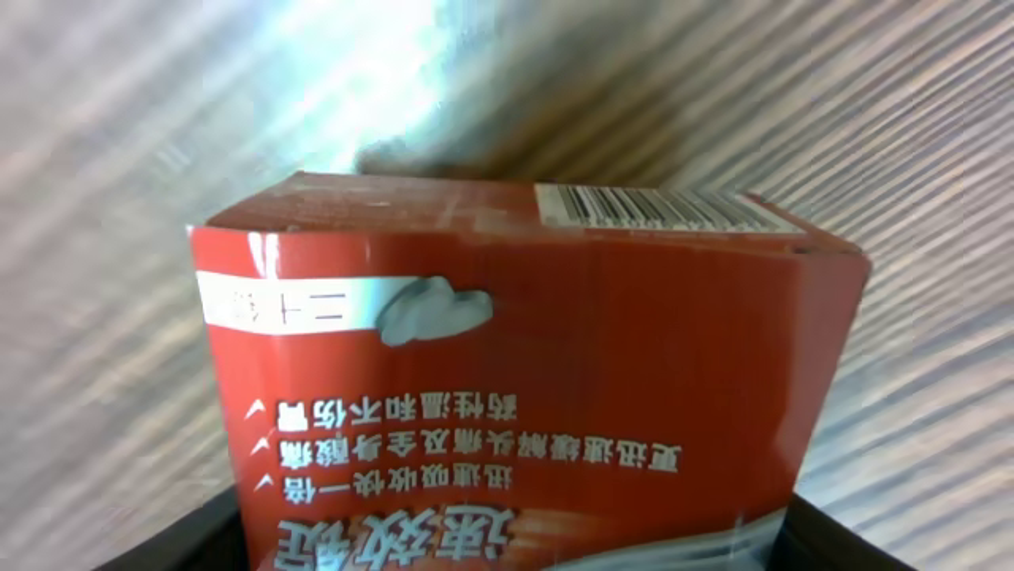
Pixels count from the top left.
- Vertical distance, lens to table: 96mm
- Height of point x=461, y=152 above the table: 0mm
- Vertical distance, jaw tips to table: 20mm
